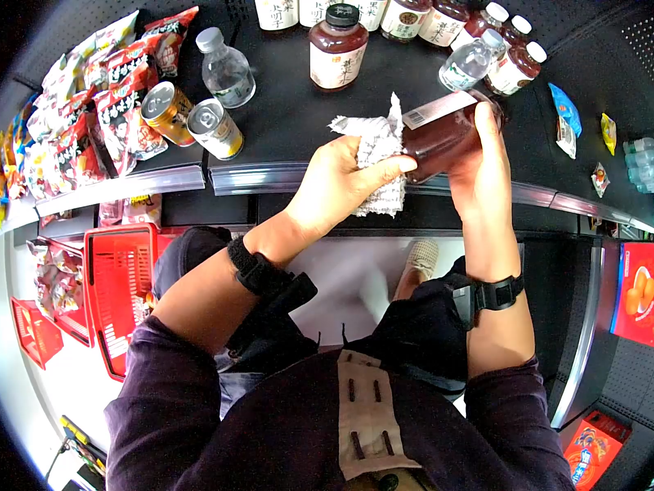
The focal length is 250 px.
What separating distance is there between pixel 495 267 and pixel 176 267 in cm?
38.5

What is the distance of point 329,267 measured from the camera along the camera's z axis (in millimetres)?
741

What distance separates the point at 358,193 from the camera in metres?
0.23

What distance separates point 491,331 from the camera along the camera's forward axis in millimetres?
243

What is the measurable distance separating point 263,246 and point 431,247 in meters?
0.65

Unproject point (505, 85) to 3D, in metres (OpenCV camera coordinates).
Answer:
(0.331, -0.315, 0.319)

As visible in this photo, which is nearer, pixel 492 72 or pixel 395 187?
pixel 395 187

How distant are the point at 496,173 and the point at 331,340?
2.254 ft

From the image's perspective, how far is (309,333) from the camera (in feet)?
2.48

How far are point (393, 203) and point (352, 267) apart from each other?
531 millimetres

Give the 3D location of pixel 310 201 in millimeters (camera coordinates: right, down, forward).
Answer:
(-17, -42, 242)

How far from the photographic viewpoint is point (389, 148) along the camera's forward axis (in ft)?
0.70

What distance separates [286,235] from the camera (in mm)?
242

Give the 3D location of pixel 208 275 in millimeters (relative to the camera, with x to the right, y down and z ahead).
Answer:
(-124, 31, 242)

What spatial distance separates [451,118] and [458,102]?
0.083ft

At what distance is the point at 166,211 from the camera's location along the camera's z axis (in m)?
0.71

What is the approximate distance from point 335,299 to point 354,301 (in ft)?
0.21

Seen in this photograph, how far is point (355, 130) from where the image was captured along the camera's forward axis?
0.22 m

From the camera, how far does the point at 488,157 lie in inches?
7.88
